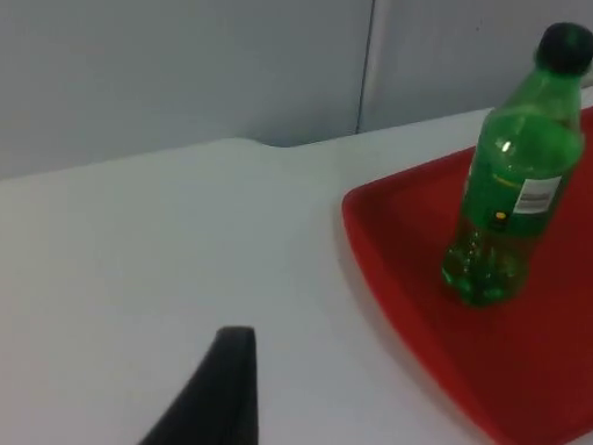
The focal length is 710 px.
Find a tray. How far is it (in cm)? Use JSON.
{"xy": [541, 366], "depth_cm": 52.8}
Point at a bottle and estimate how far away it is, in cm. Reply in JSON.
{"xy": [530, 143], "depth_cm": 43.9}
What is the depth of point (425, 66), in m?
0.695
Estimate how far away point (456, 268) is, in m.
0.545
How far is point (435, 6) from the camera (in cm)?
64.1
